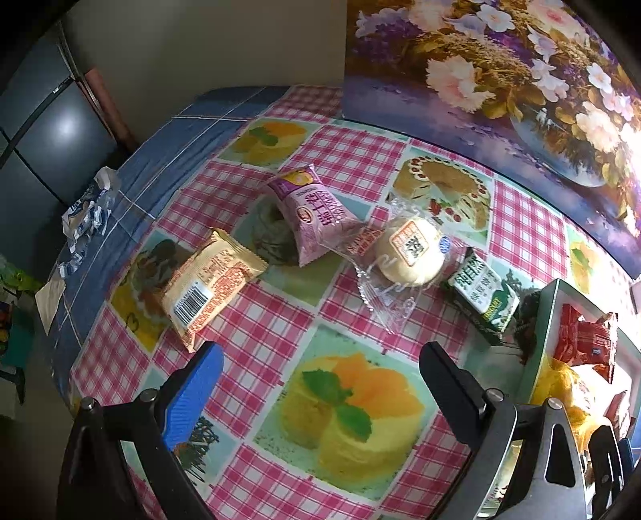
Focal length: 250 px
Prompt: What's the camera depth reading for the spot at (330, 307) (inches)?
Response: 7.9 in

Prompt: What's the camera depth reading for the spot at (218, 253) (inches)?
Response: 7.6 in

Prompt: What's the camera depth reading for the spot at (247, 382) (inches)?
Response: 7.1 in

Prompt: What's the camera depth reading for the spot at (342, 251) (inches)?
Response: 7.0 in

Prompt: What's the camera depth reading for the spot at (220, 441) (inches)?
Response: 6.3 in

